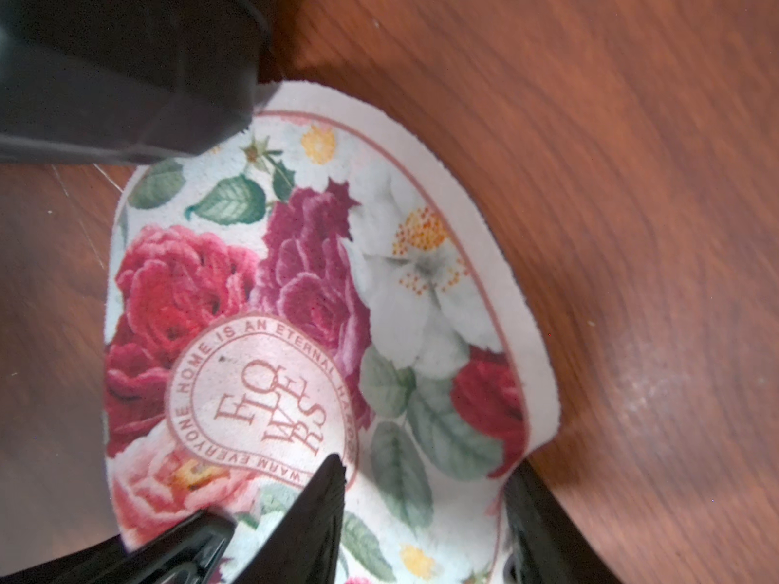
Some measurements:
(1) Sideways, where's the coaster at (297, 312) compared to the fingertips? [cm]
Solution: left by 4.0 cm
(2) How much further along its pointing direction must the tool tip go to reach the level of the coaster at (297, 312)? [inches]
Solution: roughly 0.9 in
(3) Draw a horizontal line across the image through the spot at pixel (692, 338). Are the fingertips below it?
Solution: yes
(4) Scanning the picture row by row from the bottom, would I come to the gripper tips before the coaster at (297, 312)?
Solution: yes
